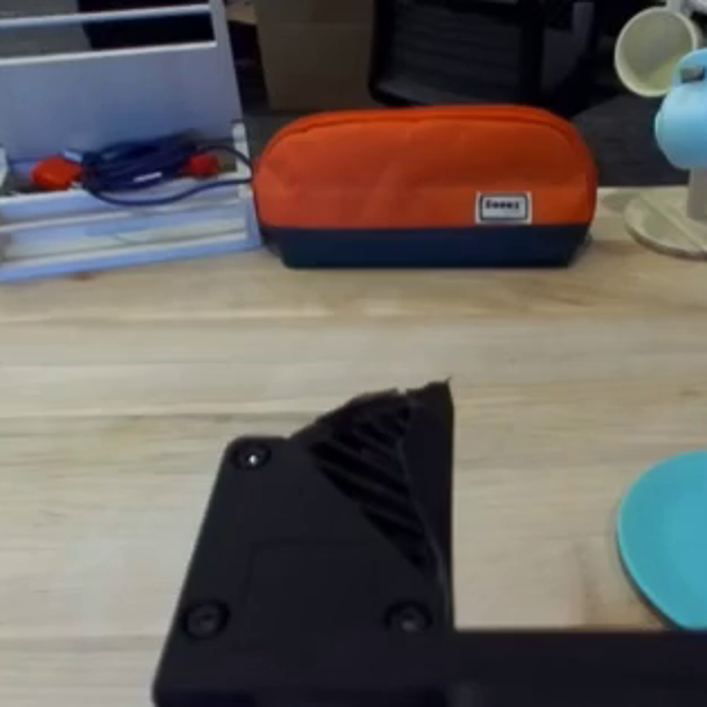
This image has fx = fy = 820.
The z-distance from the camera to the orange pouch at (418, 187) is 54 centimetres.
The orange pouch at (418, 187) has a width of 10 centimetres.
